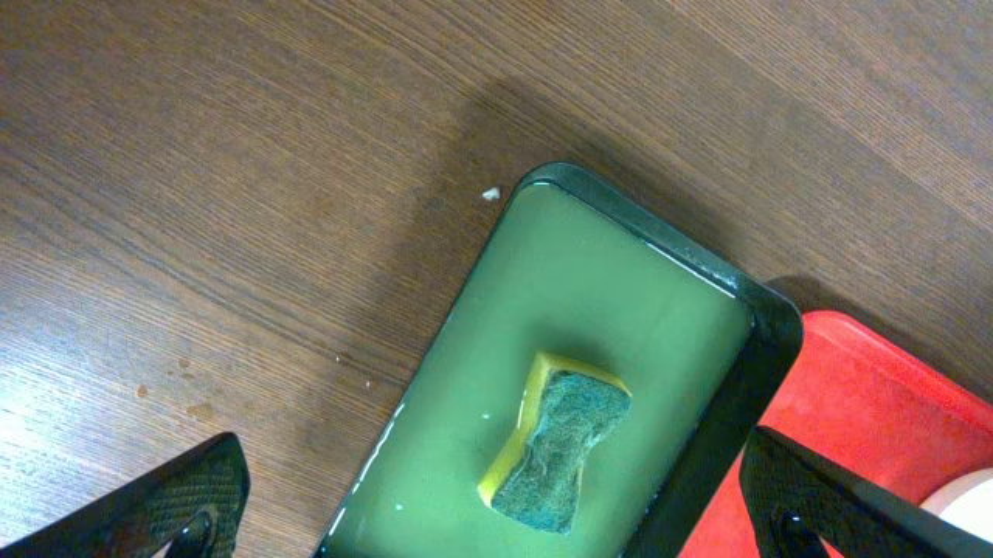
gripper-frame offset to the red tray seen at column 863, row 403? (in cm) 25.1 cm to the right, then 15.5 cm down, then 19.9 cm forward.
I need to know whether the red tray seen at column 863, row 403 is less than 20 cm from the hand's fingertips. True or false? False.
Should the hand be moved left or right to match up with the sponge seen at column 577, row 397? Right.
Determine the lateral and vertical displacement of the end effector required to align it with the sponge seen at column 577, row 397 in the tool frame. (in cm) 4.4 cm to the right, then 10.8 cm down.
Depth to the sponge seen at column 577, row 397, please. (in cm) 27.7 cm.
